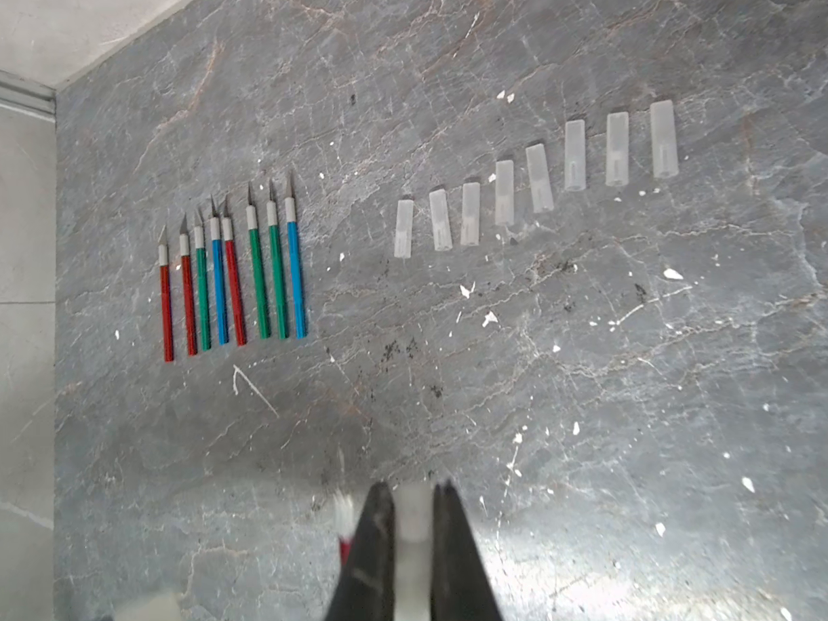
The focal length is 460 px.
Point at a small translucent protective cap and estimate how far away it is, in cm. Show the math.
Position in the image: (615, 136)
Edges: (616, 186), (617, 112)
Size in the image = √((617 − 616)² + (186 − 112)²) = 74 px
Actual size ≈ 4.2 cm
Depth = focal length × actual size / size in the image = 460 × 4.2 / 74 = 26.1 cm
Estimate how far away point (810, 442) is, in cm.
22.3
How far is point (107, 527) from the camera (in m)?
0.503
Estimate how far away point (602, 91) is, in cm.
28.3
